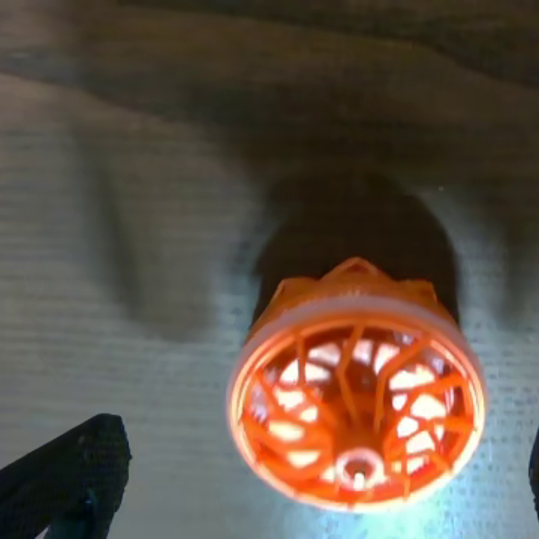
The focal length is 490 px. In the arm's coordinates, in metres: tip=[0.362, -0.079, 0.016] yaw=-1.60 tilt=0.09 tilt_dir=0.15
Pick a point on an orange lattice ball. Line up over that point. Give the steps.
Orange lattice ball: at (357, 384)
Going straight down, the gripper lands at: (316, 442)
Error right in the image ≈ 0.007 m
Error up in the image ≈ 0.015 m
Image right, in the arm's axes = (cos(yaw), sin(yaw)) = (cos(-1.60), sin(-1.60)) = (-0.029, -1.000)
Image up, in the arm's axes = (-sin(yaw), cos(yaw)) = (1.000, -0.029)
Move = error right × image right + error up × image up = 0.007 × (-0.029, -1.000) + 0.015 × (1.000, -0.029) = (0.015, -0.007) m
Target = tip + move = (0.362, -0.079) + (0.015, -0.007) = (0.377, -0.086) m
Distance to move = √(0.015² + (-0.007)²) = 0.017 m
Lined up before moving (within 0.02 m)? 0.017 < 0.02, so yes
